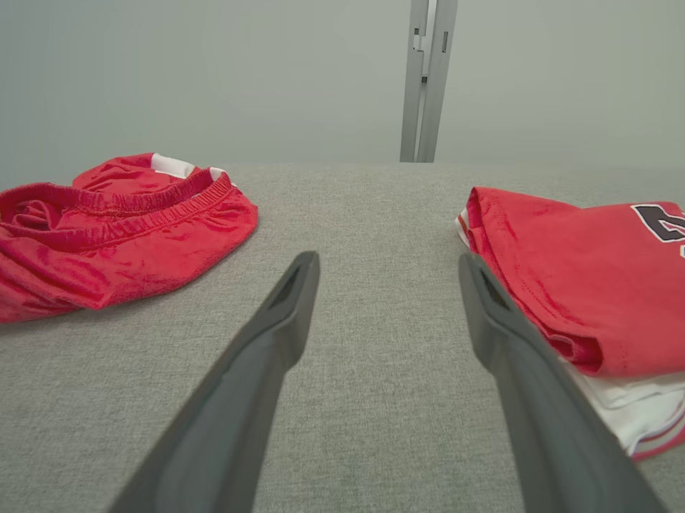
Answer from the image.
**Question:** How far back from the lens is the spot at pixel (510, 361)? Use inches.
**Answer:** 2.8 in

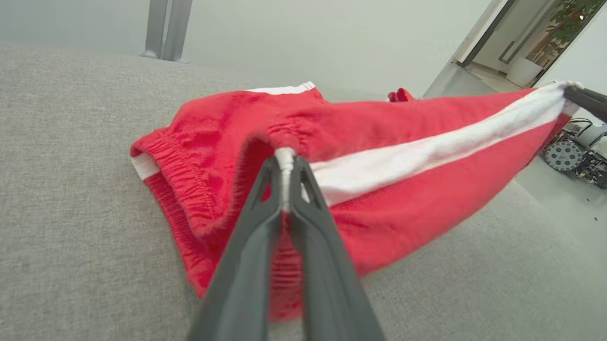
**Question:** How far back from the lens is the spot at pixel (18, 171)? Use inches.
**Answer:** 6.3 in

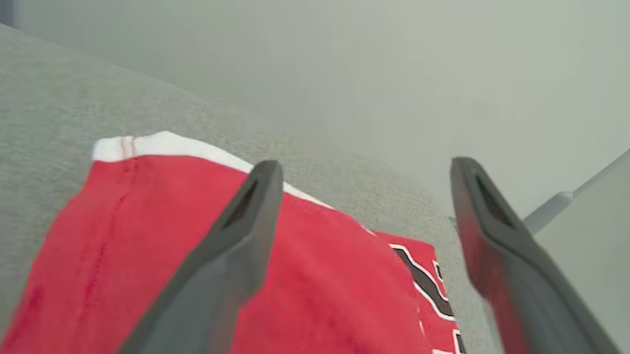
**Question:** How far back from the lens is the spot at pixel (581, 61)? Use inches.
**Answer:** 22.7 in

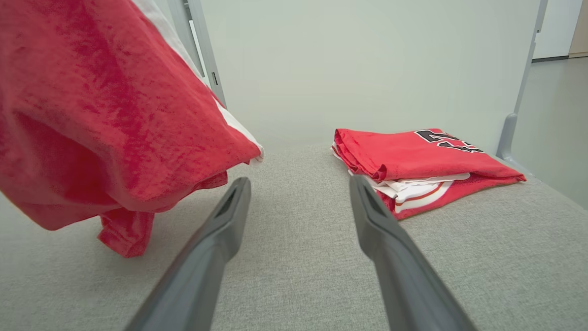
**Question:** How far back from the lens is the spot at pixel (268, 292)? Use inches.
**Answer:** 8.9 in

